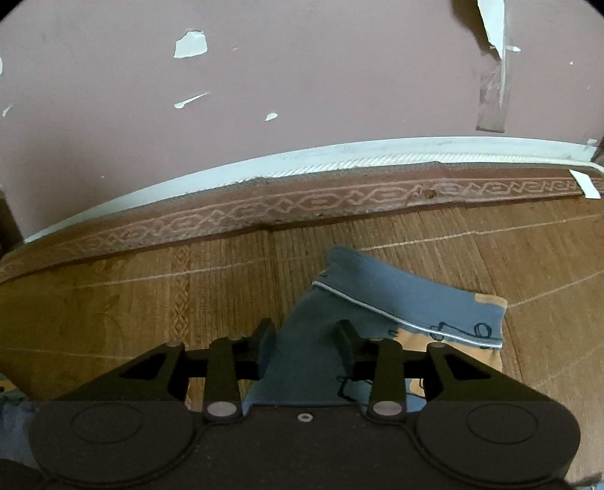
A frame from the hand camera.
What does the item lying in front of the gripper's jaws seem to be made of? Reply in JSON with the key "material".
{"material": "fabric"}
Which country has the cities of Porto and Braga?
Portugal
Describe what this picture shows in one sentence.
A black two-jawed gripper is over a piece of blue fabric with orange patches and dark line drawings, lying on a brown mat beside a pinkish surface with white chipped spots.
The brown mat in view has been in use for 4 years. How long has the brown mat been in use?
The brown mat has been in use for 4 years.
If you measured straight from point x=175, y=99 to the spot located at x=396, y=297 with a ruler, what would you get?
The segment joining point x=175, y=99 and the spot located at x=396, y=297 has a length of 220 mm.
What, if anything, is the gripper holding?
The gripper does not appear to be holding anything, as its jaws are open.
What's nearer the camera in this picture, the spot located at x=396, y=297 or point x=352, y=194?
In the depth comparison of the spot located at x=396, y=297 and point x=352, y=194, the closer one is the spot located at x=396, y=297.
From where the camera sits, does the wall located at x=302, y=75 lie nearer than point x=193, y=188? Reply YES or NO.
YES
